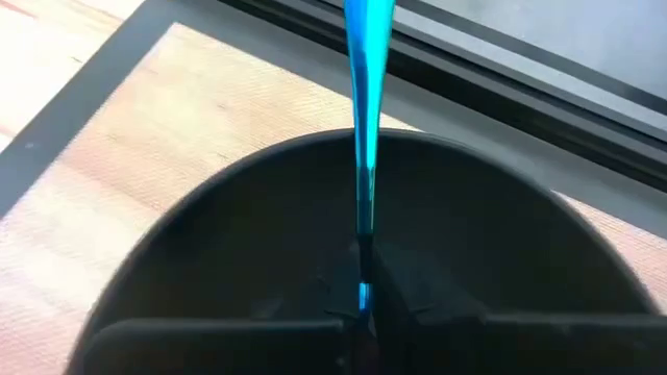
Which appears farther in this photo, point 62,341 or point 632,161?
point 632,161

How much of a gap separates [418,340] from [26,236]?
0.188 metres

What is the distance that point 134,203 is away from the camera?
16.7cm

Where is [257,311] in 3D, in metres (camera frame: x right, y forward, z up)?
(-0.029, 0.134, -0.048)

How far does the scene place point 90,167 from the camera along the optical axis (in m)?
0.173

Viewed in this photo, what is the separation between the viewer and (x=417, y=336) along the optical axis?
61 mm

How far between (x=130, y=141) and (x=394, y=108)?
14.4 cm

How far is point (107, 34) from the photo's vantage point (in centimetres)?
20.0

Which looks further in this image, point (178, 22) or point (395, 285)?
point (178, 22)

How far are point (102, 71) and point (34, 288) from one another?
11.9 centimetres

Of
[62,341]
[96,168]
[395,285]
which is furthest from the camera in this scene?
[96,168]

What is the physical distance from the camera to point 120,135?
17.9 cm

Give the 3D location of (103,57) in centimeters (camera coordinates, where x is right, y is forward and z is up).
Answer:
(-13.2, 19.5, 7.7)

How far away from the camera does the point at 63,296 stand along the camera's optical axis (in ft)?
0.497

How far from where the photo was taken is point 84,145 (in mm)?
176

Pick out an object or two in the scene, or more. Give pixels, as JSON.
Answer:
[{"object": "bowl", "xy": [230, 250]}, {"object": "blue utensil", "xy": [366, 115]}]

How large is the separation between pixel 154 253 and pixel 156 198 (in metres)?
0.061

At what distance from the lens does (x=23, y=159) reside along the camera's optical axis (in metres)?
0.172
